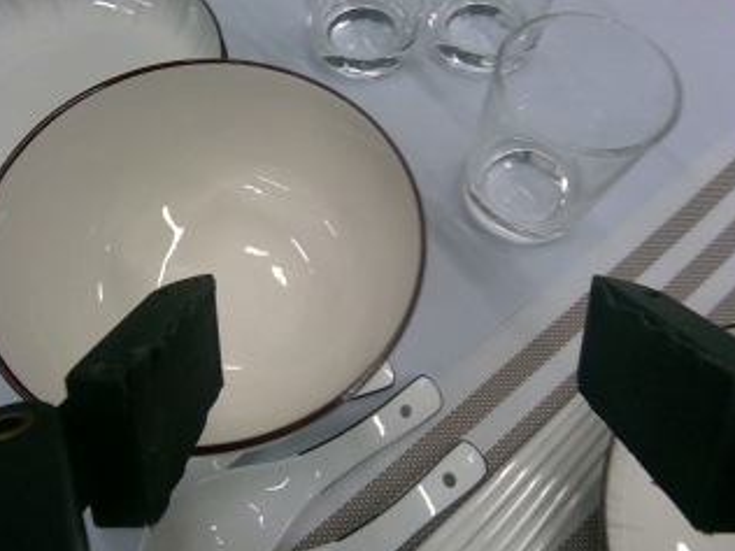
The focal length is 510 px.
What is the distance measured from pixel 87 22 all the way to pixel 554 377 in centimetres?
33.0

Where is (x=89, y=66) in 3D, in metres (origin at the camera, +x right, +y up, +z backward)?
(-0.163, 0.122, -0.290)

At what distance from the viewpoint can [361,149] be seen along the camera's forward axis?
0.159 metres

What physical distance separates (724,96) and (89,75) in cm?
37.8

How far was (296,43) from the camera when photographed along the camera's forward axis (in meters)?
0.316

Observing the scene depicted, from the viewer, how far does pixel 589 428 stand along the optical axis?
0.737ft

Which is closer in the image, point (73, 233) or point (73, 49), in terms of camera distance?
point (73, 233)

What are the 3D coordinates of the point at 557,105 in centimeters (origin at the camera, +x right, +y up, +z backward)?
(9.8, 8.8, -26.2)

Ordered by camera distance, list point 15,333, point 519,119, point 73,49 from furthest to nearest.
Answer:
point 73,49, point 519,119, point 15,333

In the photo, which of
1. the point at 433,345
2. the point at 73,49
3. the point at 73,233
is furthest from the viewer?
the point at 73,49

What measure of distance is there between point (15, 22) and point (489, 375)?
330 mm

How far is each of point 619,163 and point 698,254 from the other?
0.108m

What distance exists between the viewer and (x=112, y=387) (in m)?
0.063

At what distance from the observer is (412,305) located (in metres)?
0.131

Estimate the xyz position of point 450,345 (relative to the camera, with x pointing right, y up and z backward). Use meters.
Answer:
(0.039, -0.033, -0.241)

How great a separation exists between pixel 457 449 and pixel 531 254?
107 millimetres

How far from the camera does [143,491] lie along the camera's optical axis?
68 millimetres

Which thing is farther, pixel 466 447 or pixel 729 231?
pixel 729 231

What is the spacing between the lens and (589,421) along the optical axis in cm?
22.6

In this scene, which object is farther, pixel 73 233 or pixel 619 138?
pixel 619 138

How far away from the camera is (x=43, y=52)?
0.290 m

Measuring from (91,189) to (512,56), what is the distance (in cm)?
17.5

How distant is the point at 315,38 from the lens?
1.025 ft
